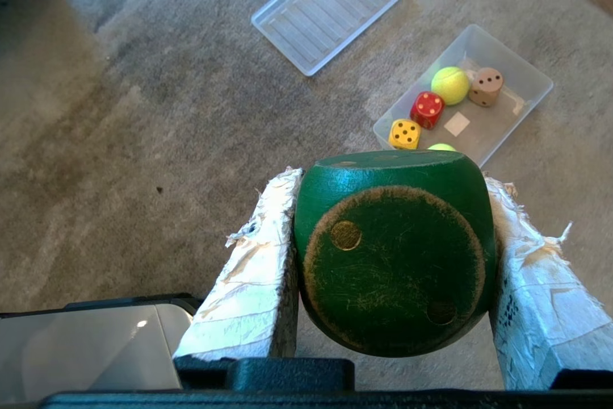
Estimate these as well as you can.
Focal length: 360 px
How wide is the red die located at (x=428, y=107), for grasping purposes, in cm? About 5.1 centimetres
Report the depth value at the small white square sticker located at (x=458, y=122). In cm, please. About 67.1 centimetres
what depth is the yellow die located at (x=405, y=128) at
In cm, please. About 62.4 centimetres
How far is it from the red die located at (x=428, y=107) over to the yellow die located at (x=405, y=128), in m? About 0.055 metres
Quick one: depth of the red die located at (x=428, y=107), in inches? About 24.7 inches
